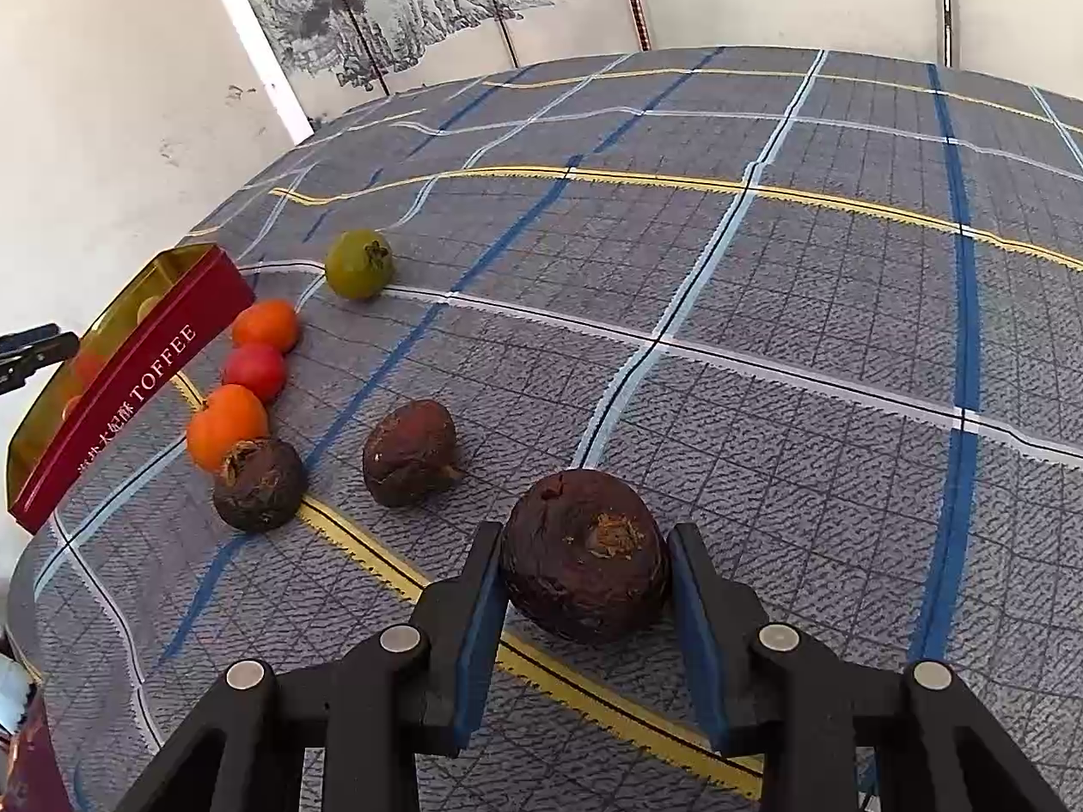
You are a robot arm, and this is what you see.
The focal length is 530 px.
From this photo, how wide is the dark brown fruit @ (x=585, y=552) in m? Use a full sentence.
A grasp on the dark brown fruit @ (x=585, y=552) requires a jaw opening of about 0.034 m.
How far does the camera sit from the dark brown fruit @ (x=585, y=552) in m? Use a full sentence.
Seen from the camera, the dark brown fruit @ (x=585, y=552) lies at a depth of 0.102 m.
